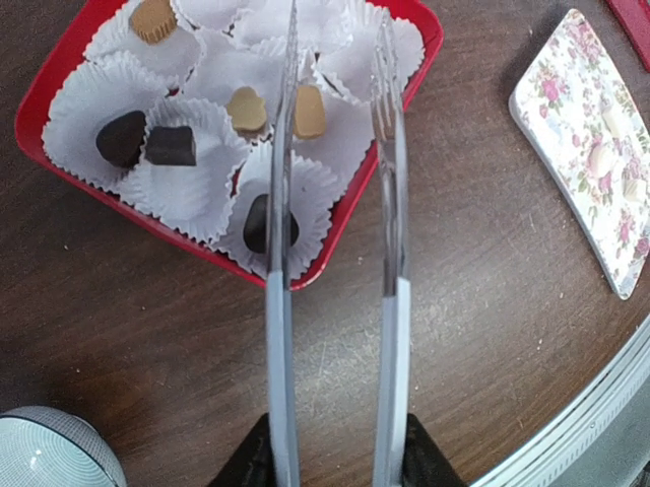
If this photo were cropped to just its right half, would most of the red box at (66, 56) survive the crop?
no
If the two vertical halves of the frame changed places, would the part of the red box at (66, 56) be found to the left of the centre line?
no
